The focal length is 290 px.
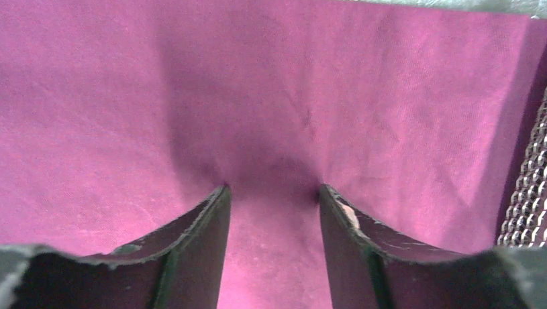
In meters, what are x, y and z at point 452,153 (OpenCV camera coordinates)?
(0.097, -0.001, 0.155)

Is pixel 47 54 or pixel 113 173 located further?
pixel 113 173

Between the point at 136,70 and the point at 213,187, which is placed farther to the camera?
the point at 213,187

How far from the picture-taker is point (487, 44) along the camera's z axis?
13.4 centimetres

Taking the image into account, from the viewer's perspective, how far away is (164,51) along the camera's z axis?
0.410ft

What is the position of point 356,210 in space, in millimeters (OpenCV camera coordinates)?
(30, 21, 106)

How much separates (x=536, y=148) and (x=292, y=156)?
0.433 ft

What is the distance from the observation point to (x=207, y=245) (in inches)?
3.71

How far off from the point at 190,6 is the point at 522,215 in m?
0.210

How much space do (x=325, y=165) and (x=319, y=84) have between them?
0.140 feet

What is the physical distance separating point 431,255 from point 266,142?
0.310 ft

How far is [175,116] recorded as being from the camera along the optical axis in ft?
0.447

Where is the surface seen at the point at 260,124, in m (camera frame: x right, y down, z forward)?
(-0.006, -0.015, 0.140)

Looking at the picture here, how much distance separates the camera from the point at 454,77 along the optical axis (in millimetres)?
139

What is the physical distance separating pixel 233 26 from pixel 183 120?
48 mm

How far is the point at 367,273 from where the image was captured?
6.7 centimetres

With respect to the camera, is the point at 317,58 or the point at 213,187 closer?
the point at 317,58

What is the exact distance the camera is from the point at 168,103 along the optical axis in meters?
0.133

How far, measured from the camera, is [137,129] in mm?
137

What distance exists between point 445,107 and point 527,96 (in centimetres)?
4.3

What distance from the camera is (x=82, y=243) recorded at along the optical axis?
158 millimetres
